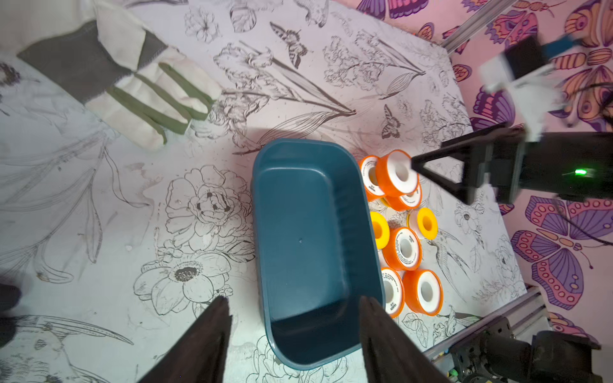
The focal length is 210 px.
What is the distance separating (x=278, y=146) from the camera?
0.930ft

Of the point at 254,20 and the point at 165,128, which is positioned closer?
the point at 165,128

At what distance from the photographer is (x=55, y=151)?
232 mm

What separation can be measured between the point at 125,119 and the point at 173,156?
0.066m

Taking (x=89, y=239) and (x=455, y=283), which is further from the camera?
(x=455, y=283)

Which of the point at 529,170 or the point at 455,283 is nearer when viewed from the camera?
the point at 529,170

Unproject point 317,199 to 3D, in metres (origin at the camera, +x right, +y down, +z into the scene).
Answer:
(0.034, 0.017, 0.351)

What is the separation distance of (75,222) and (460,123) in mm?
829

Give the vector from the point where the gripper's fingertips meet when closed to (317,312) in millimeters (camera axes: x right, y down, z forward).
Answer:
(29, 115, 210)

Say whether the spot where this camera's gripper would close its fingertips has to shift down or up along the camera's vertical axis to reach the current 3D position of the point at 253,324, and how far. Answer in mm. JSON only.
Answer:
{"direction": "down", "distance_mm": 109}

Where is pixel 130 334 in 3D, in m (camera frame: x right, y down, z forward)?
(-0.171, 0.142, 0.221)

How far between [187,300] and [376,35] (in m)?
0.659

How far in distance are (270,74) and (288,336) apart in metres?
0.378

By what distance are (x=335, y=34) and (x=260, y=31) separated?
0.183 metres

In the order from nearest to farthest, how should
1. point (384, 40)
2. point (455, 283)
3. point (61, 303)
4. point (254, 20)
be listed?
point (61, 303)
point (254, 20)
point (455, 283)
point (384, 40)

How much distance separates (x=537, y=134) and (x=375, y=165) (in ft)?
0.604

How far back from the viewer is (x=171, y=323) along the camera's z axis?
23.7cm

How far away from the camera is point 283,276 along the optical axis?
0.298m

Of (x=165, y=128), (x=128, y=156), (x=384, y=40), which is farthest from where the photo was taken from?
(x=384, y=40)

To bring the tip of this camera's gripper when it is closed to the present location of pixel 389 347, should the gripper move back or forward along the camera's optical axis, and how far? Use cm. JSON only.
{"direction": "back", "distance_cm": 2.6}

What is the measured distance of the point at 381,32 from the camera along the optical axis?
1.829ft

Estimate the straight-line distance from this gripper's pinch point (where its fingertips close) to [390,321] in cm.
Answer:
3.9

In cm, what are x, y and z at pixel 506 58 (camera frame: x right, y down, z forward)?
(19.9, -11.5, 20.4)

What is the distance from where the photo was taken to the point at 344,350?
0.795ft

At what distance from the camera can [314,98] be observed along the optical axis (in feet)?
1.328

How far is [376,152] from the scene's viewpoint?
17.32 inches

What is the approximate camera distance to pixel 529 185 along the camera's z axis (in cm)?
21.2
